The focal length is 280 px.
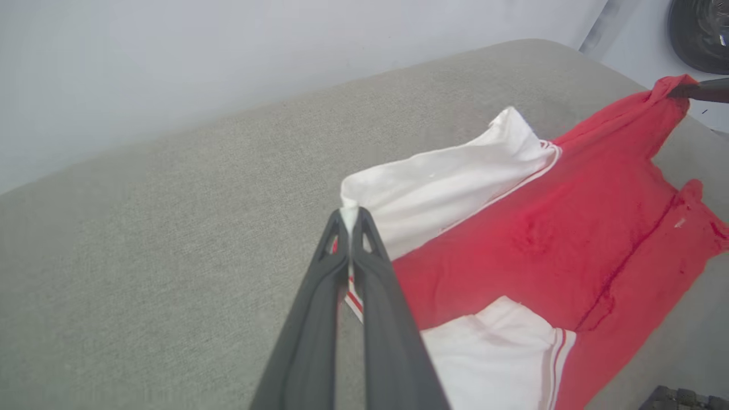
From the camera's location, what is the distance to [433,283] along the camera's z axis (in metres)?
0.250

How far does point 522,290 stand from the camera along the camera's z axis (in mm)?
250

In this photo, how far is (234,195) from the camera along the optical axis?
1.003 ft

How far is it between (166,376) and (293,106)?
1.171ft

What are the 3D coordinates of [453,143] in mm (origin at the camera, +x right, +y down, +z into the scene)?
(113, -67, 360)

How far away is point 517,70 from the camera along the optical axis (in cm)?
48.8

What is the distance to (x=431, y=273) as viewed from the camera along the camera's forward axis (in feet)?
0.836

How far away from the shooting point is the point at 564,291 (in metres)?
0.256

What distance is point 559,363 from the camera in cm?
21.6

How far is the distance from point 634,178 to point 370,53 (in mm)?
519

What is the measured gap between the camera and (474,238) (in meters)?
0.277

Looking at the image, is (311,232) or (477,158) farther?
(311,232)

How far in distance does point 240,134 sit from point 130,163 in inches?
5.52

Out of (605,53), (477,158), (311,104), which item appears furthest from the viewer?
(605,53)

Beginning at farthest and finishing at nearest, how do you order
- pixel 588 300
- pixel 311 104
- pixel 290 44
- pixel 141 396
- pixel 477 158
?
pixel 290 44 → pixel 311 104 → pixel 588 300 → pixel 141 396 → pixel 477 158

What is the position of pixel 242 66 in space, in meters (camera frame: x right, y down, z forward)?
(-0.228, -0.240, 0.513)

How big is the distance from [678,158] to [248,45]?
0.700 meters

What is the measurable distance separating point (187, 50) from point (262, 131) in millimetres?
234

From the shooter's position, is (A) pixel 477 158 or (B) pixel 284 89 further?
(B) pixel 284 89

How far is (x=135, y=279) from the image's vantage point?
9.71 inches

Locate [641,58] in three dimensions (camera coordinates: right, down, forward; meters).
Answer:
(0.965, -0.479, 0.922)

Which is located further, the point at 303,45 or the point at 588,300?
the point at 303,45

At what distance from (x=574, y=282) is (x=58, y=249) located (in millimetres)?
516
